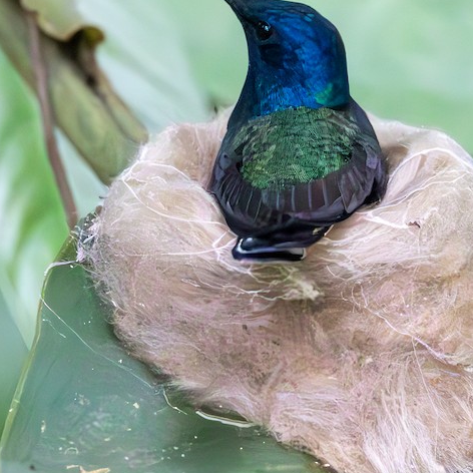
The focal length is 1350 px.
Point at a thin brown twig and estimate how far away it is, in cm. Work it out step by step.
Position in the image: (48, 121)
Opposite edges: (29, 11), (70, 227)
Apparent span = √((70 - 29)² + (227 - 11)²) = 220 px
Real span ≈ 3.5 cm
Depth = focal length × real span / apparent span = 1350 × 3.5 / 220 = 21.5 cm
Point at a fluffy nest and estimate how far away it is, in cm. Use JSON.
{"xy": [343, 314], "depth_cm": 22.5}
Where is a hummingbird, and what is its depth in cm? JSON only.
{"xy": [289, 131], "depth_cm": 24.4}
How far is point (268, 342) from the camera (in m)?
0.22
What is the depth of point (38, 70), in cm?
21.6
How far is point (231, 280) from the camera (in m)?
0.23
